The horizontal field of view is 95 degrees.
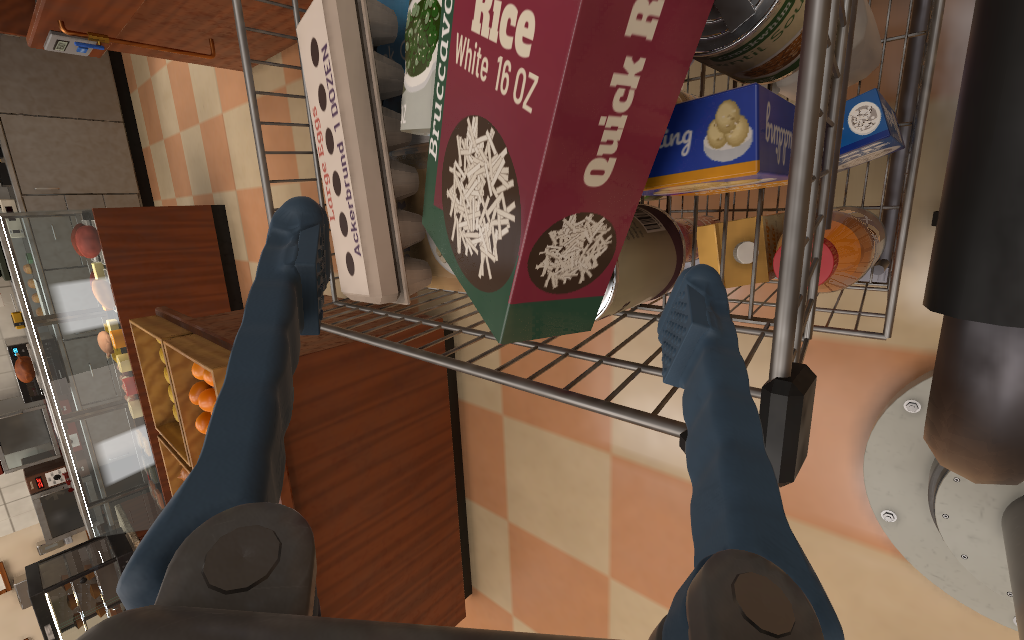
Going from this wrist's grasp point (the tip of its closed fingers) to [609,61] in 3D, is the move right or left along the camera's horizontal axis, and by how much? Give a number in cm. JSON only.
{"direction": "right", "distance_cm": 4.2}

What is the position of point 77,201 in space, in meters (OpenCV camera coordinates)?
(-3.651, -0.996, 3.961)

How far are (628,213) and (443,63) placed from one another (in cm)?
15.2

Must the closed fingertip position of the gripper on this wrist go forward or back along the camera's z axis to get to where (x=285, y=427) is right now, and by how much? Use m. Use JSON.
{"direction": "back", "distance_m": 0.069}

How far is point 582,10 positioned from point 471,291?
162 mm

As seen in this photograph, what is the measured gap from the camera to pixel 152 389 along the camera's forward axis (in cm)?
187.2

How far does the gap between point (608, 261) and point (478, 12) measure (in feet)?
0.477

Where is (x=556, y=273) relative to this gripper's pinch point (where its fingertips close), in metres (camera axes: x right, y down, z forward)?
(0.026, -0.006, 0.074)

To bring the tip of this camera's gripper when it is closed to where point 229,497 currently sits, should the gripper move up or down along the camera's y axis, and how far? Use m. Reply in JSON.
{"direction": "down", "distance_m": 0.046}

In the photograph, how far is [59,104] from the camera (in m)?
3.807

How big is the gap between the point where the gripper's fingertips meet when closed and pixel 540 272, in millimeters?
71

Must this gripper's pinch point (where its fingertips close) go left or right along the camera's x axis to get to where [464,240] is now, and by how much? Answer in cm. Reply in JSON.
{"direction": "left", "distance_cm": 2.7}

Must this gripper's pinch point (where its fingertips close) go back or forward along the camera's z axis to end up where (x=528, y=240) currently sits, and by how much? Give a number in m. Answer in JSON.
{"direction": "forward", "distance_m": 0.052}

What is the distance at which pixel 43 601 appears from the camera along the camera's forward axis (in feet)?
9.166

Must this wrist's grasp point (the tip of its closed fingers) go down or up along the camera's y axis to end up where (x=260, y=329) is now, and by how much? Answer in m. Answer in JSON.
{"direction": "down", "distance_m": 0.021}

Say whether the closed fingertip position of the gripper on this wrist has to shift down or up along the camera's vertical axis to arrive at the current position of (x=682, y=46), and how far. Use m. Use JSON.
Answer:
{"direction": "up", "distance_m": 0.097}

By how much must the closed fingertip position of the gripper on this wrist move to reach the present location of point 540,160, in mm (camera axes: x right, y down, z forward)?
(15, -51, 30)

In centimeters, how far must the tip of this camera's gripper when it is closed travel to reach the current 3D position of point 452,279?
31.4

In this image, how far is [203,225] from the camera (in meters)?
3.089

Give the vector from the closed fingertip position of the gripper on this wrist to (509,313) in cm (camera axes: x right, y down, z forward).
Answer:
(0.1, 1.5, 7.8)
